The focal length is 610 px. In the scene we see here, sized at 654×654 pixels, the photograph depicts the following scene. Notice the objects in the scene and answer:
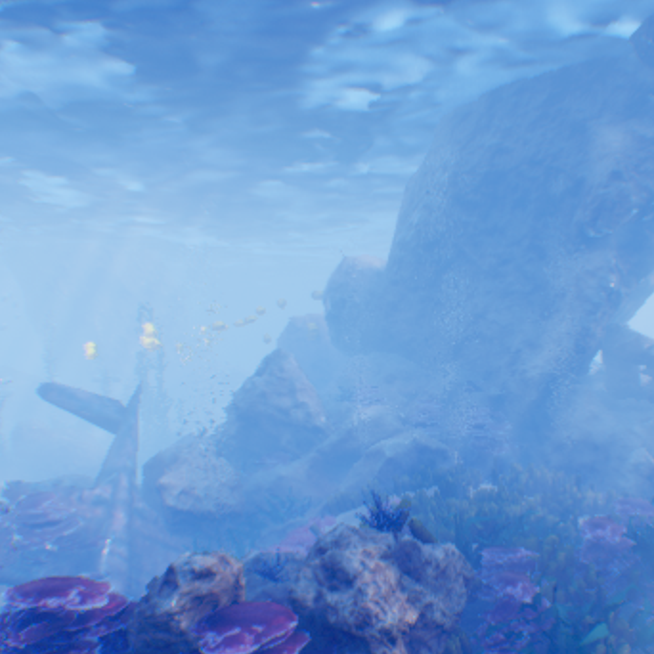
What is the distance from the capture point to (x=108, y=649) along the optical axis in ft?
20.2

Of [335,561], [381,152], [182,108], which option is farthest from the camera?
[381,152]

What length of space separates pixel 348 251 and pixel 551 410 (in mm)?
40785

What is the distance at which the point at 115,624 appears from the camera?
615 cm

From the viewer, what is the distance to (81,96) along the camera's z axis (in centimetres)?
1968

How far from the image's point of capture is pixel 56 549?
570 inches

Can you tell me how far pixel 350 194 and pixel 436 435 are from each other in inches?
699

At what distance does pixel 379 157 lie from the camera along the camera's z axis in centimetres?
2596

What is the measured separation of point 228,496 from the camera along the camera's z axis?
1584 cm

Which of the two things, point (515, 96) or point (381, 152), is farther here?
point (381, 152)

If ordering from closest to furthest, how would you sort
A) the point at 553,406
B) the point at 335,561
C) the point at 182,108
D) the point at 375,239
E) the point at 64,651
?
the point at 64,651 → the point at 335,561 → the point at 553,406 → the point at 182,108 → the point at 375,239

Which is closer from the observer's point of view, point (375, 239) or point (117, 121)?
point (117, 121)

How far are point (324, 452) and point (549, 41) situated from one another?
12.9 m

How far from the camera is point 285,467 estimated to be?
1822 centimetres

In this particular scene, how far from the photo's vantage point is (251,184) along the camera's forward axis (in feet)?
101

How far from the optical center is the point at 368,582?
6.35 meters

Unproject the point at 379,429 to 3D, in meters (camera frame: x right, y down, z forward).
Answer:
(1.72, 3.19, 18.73)

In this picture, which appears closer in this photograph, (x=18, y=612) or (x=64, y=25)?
(x=18, y=612)

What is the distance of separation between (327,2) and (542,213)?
8542 millimetres

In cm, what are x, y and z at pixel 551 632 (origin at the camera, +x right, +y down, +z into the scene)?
(284, 386, 710)

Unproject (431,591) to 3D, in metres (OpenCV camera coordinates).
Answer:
(1.22, 3.08, 6.79)

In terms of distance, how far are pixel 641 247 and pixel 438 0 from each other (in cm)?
925

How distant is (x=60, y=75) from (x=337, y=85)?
7264 mm
